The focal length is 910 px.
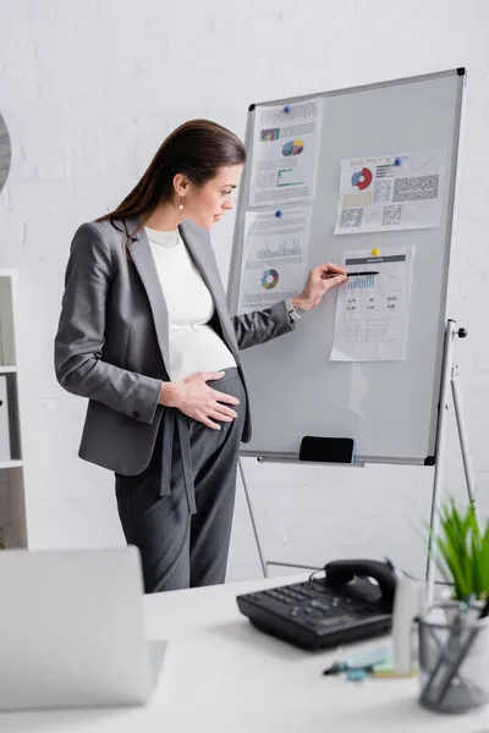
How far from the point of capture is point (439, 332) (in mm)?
2209

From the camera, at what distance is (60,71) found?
314cm

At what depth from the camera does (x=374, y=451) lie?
89.3 inches

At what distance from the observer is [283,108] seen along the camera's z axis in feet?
8.42

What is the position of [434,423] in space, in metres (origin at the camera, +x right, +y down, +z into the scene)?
(0.46, 0.14, 2.18)

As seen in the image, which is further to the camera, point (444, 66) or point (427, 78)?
point (444, 66)

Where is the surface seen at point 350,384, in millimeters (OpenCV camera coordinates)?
(273, 46, 2338)

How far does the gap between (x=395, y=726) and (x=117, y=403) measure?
4.04 feet

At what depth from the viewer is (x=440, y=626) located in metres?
0.89

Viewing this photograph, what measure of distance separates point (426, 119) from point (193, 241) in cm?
68

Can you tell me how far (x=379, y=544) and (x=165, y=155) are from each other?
1.73 meters

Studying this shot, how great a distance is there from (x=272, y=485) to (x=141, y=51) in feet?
5.25

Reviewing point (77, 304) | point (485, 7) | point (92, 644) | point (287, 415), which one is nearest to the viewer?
point (92, 644)

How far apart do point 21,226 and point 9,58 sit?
58 centimetres

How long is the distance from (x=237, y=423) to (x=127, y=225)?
1.76ft

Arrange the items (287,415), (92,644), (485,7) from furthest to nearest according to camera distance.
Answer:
(485,7), (287,415), (92,644)

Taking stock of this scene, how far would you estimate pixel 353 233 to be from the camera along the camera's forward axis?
238 cm

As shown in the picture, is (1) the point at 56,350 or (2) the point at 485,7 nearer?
(1) the point at 56,350

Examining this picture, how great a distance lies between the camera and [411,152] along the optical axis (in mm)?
2326

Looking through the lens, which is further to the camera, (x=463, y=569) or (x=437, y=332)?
(x=437, y=332)

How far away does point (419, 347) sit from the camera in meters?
2.24

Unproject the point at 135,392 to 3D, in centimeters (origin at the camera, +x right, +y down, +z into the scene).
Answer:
(-24, 6, 199)

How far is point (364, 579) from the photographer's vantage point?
123cm
